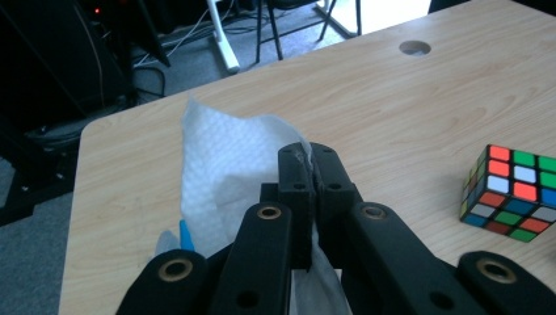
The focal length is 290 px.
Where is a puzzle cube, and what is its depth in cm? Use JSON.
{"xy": [508, 204], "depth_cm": 23.3}
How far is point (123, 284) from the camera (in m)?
0.275
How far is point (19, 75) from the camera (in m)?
1.162
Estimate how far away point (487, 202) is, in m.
0.242
